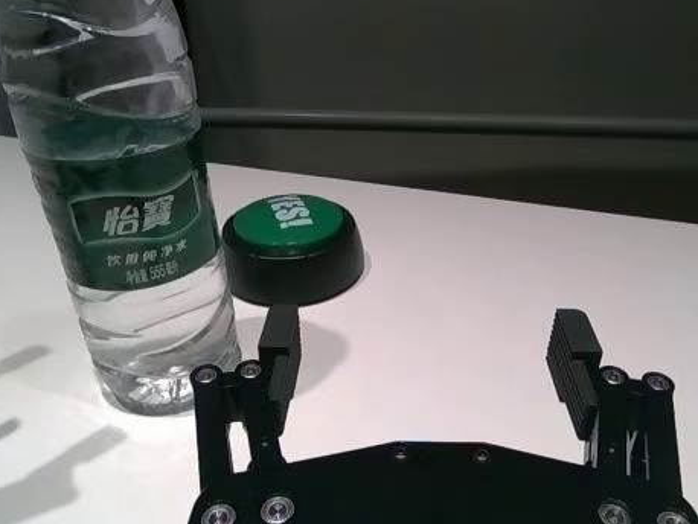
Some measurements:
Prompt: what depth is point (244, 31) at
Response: 86.7 centimeters

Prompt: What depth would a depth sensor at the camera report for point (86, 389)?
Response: 27.9 centimeters

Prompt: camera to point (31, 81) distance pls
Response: 18.6 centimeters

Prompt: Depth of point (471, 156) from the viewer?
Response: 90.6 centimeters

